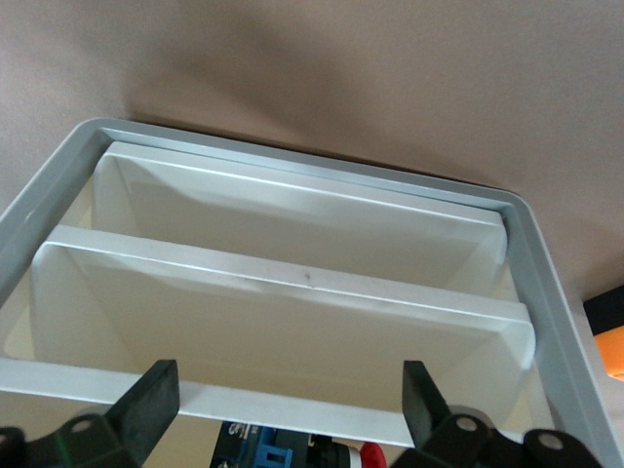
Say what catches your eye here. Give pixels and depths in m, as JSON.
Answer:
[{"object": "red button", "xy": [372, 454], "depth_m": 0.166}, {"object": "drawer", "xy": [293, 409], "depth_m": 0.151}]

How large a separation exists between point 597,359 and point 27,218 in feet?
1.329

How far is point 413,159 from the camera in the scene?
0.778 ft

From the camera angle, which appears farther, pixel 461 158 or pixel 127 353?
pixel 127 353

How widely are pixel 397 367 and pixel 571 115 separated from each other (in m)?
0.190

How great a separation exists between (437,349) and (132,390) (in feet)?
0.593

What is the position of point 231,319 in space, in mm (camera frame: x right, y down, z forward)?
(-50, 49, 228)

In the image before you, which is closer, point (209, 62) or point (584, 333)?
point (209, 62)

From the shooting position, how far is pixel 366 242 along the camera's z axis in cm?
27.2

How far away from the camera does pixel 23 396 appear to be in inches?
6.35

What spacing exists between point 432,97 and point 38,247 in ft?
0.704

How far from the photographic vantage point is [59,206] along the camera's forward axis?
195 millimetres

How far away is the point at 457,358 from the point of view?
247mm

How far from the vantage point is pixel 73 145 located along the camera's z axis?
0.700 ft

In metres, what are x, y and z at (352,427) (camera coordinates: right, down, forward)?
(0.015, 0.076, 0.151)

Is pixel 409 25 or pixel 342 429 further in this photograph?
pixel 409 25

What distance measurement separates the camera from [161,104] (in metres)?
0.230

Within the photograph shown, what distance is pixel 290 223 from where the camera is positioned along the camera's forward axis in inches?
10.40
